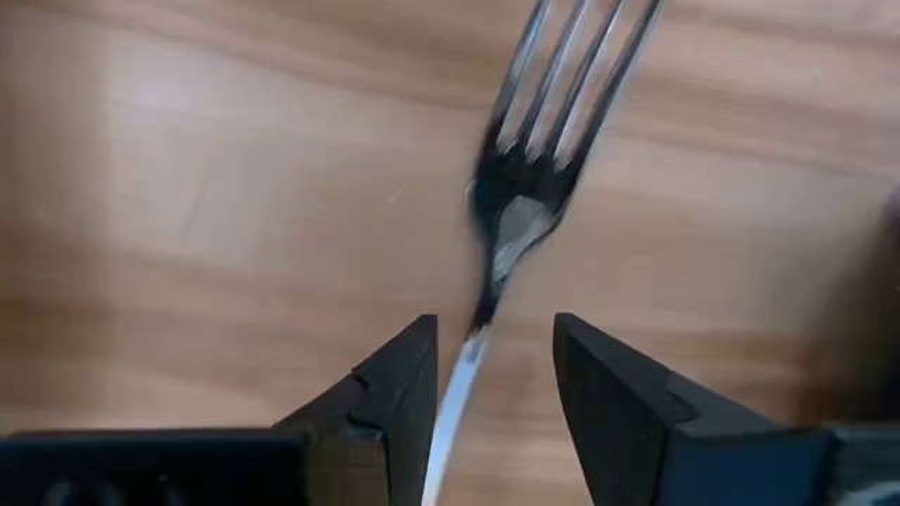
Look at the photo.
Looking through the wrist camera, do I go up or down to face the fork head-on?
up

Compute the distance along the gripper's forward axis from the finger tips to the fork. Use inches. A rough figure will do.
~1 inch

